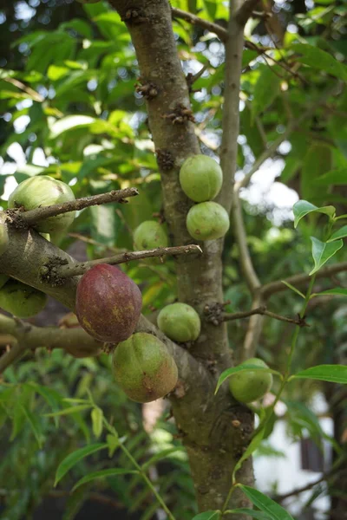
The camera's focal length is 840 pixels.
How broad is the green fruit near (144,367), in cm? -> 5.2 cm
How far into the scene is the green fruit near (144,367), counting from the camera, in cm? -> 64.0 cm
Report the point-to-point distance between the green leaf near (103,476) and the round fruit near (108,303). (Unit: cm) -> 27.0 cm
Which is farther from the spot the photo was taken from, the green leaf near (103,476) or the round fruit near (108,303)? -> The green leaf
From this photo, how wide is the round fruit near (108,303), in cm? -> 4.7 cm
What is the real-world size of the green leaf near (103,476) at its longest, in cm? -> 6.0 cm
